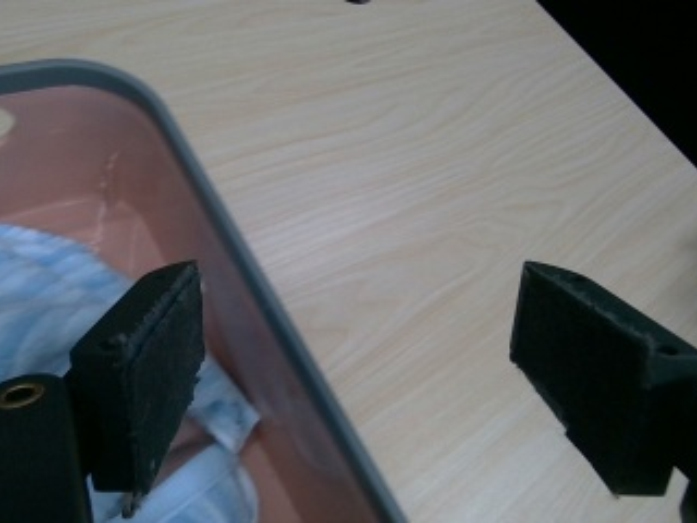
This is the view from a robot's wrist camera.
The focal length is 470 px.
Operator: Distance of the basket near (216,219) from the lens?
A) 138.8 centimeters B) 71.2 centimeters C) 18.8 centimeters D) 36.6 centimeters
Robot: C) 18.8 centimeters
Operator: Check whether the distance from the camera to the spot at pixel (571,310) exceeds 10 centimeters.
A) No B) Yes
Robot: A) No
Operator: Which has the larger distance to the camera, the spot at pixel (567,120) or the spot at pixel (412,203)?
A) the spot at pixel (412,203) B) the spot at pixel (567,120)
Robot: B) the spot at pixel (567,120)
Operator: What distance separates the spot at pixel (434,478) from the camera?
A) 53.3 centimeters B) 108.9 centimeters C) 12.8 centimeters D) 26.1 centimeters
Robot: D) 26.1 centimeters
